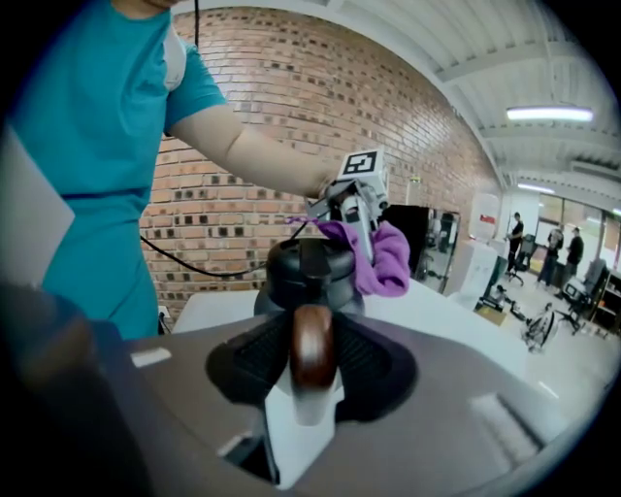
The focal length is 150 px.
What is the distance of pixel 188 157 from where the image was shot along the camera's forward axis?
497 mm

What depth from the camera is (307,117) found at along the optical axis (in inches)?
24.19

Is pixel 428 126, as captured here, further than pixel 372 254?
Yes

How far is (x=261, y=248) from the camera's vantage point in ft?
2.409

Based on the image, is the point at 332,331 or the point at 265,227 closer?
the point at 332,331

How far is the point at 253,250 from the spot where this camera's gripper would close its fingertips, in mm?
686

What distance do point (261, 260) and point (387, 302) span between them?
61.9 cm

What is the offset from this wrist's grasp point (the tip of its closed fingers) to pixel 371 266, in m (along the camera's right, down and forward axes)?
(0.074, -0.026, 0.055)

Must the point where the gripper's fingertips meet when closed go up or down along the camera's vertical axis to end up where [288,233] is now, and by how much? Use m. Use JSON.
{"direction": "up", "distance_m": 0.103}

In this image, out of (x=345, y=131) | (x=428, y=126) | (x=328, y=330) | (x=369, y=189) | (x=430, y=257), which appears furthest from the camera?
(x=428, y=126)

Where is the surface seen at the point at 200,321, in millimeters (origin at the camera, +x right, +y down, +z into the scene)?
(-274, 191, 276)

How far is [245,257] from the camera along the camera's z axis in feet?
2.360

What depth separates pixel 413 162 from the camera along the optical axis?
0.905 meters

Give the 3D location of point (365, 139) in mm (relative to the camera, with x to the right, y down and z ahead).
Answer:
(312, -621, 742)

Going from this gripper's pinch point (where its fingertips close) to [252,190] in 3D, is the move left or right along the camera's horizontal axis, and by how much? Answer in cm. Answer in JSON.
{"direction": "left", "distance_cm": 28.1}

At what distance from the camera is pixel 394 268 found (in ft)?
0.477

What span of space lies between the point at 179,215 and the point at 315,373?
83.4cm

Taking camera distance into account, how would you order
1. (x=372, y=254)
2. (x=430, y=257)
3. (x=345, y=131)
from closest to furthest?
(x=372, y=254), (x=430, y=257), (x=345, y=131)

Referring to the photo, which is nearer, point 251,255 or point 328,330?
point 328,330

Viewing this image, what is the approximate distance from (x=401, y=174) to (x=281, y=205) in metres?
0.857

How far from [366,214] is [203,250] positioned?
2.533 ft

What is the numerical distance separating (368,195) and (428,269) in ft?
2.044

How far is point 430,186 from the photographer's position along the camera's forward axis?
1.032m

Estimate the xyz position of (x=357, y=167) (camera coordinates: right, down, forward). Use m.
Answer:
(0.065, -0.111, 0.197)

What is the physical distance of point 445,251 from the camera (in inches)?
23.88

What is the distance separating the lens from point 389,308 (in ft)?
1.262

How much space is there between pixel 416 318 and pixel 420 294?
0.150 metres
